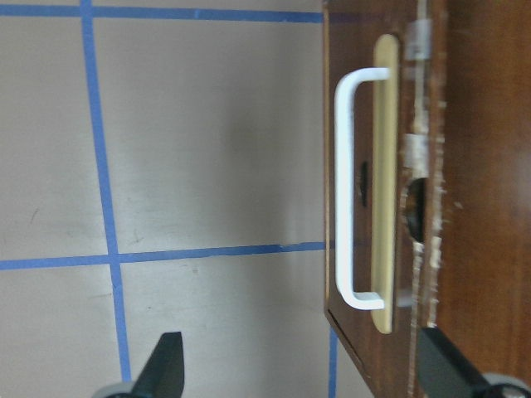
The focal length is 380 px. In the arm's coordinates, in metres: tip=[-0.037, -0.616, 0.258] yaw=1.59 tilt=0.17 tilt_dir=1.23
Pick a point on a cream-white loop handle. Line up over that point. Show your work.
Cream-white loop handle: pixel (362, 300)
Going straight down, the gripper lands at: (242, 213)
Offset right in the picture ≈ 0.069 m
Offset up in the picture ≈ -0.034 m
Picture right, in the arm's axes = (cos(yaw), sin(yaw)) = (cos(1.59), sin(1.59)) = (-0.019, 1.000)
Picture up, in the arm's axes = (-sin(yaw), cos(yaw)) = (-1.000, -0.019)
Move = offset right × picture right + offset up × picture up = 0.069 × (-0.019, 1.000) + (-0.034) × (-1.000, -0.019) = (0.033, 0.070) m
Target = tip + move = (-0.037, -0.616) + (0.033, 0.070) = (-0.004, -0.546) m
Length of the move = √(0.033² + 0.070²) = 0.077 m
Lined up before moving (within 0.02 m)? 0.077 ≥ 0.02, so no
